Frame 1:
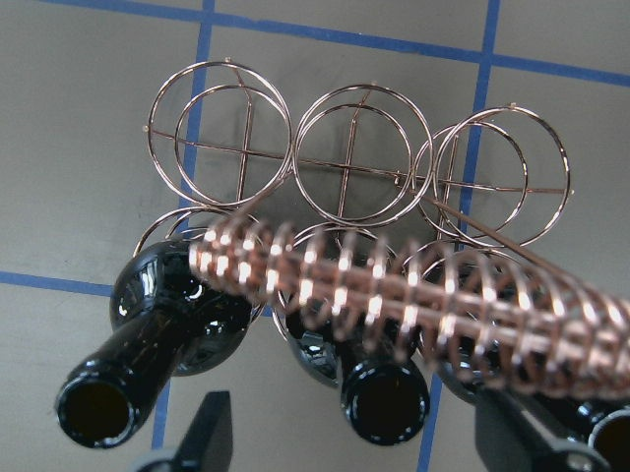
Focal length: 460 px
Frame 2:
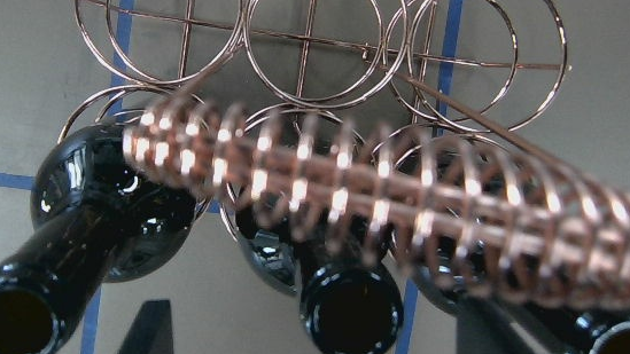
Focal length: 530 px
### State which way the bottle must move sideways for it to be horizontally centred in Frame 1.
Right

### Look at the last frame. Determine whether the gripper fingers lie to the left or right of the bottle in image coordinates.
Right

